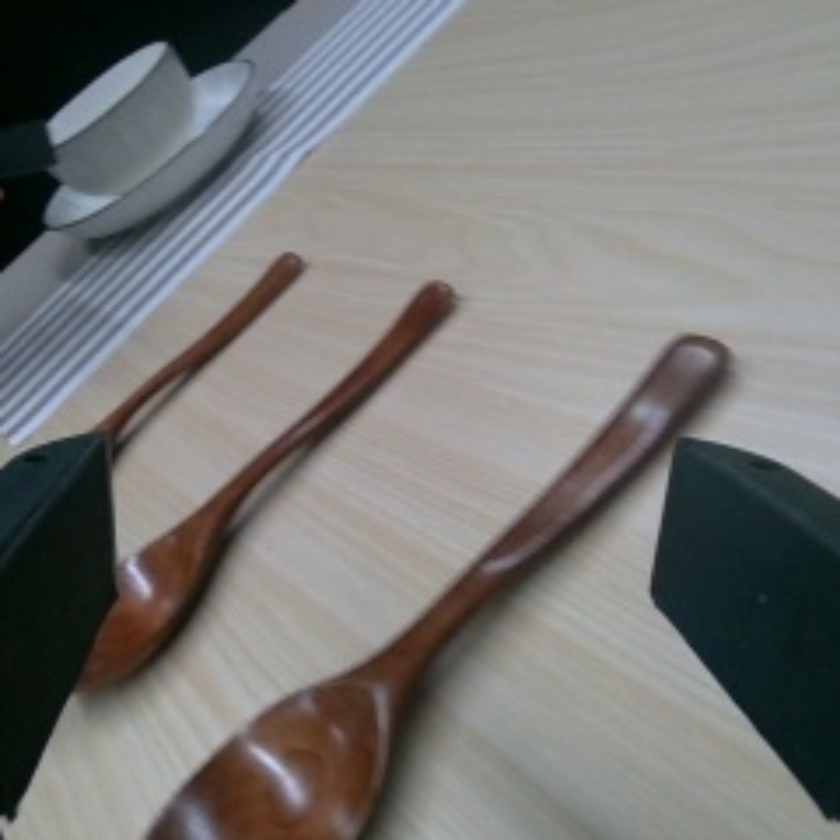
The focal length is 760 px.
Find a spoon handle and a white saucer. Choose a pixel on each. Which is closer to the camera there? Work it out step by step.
Spoon handle: at (684, 376), depth ≈ 18.3 cm
White saucer: at (85, 215), depth ≈ 50.6 cm
Depths: 18.3 < 50.6
Closer: spoon handle
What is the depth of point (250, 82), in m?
0.49
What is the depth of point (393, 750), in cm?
16.6
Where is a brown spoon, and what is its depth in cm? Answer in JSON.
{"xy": [288, 782], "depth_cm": 16.2}
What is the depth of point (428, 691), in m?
0.17
